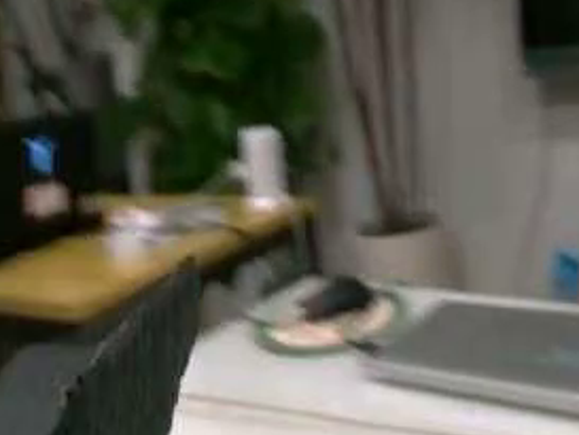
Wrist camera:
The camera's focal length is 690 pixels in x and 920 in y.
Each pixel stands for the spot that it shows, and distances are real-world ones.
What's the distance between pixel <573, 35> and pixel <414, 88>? 0.62m.
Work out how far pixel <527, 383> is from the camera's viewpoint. 0.65m.
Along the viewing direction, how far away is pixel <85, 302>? 1.40m.
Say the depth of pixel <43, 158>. 1.89m.
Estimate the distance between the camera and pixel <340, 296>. 0.97m.
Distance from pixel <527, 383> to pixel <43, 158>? 1.52m.
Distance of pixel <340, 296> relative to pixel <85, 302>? 0.62m.
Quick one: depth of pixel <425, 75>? 2.78m.
